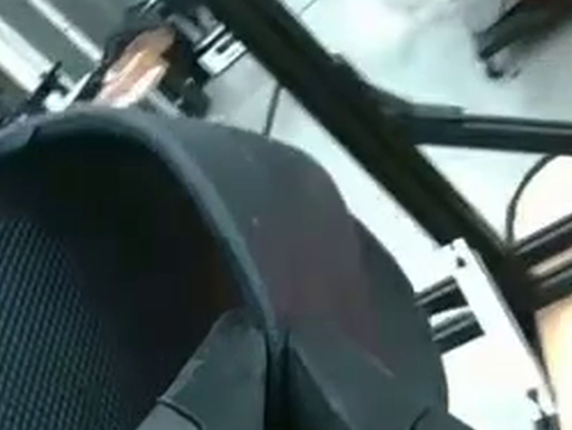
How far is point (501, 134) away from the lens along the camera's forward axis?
1.847 ft

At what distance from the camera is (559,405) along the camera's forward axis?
56.6 cm

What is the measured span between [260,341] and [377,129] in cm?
48.0

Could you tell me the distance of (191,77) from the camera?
4781 mm

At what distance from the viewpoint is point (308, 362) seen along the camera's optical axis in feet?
0.282

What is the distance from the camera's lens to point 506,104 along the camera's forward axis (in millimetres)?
2493

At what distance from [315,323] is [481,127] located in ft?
1.610

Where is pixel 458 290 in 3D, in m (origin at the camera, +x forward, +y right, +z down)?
(0.671, 0.148, 0.066)

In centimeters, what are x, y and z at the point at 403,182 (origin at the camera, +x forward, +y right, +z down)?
(58.2, 8.7, -2.5)

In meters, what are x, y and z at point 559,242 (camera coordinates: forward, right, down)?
(0.657, 0.228, 0.023)

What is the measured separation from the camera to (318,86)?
53.9 centimetres

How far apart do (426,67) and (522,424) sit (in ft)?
8.791

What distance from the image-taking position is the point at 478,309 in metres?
0.589

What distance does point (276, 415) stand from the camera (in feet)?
0.303

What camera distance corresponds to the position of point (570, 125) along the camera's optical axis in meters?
0.564
